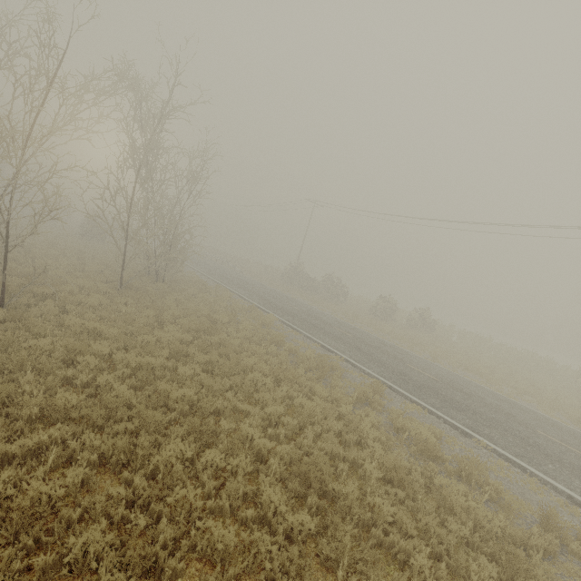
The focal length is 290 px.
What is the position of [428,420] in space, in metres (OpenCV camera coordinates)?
(5.01, 4.75, 10.59)

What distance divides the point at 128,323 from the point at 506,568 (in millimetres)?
13055

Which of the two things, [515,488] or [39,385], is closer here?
[39,385]

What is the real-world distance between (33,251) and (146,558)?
2344cm

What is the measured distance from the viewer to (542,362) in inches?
961

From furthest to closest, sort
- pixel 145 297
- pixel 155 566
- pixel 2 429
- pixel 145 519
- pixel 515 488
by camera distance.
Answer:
pixel 145 297 > pixel 515 488 > pixel 2 429 > pixel 145 519 > pixel 155 566

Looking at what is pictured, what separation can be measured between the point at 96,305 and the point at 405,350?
17975 millimetres

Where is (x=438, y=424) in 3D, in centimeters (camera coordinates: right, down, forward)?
(532, 483, 1048)

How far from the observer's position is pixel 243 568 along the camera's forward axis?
4445mm

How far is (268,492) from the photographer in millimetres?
5168

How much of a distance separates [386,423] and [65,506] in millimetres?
8440

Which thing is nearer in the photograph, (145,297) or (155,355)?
(155,355)

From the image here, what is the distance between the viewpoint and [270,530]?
4934 mm

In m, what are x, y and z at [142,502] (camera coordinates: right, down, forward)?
(-2.40, 3.42, 4.69)

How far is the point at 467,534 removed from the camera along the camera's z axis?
18.7 ft

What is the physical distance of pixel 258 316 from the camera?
18.7 m

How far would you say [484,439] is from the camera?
32.5 ft

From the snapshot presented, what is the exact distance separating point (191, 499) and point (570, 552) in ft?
26.1

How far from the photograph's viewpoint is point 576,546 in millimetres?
6121

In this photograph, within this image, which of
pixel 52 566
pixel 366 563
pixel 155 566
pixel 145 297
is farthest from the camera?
pixel 145 297

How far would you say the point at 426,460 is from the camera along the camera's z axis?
321 inches

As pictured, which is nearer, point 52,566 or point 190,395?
point 52,566

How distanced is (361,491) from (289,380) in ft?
14.7
